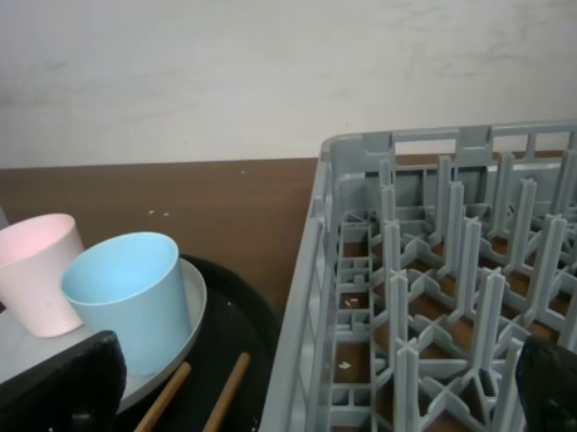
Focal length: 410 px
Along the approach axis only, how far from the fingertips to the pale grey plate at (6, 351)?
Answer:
177mm or so.
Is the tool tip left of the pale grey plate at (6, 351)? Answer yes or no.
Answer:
No
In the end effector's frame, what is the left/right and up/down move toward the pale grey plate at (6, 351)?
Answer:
It's 253mm left and 175mm down in the gripper's frame.
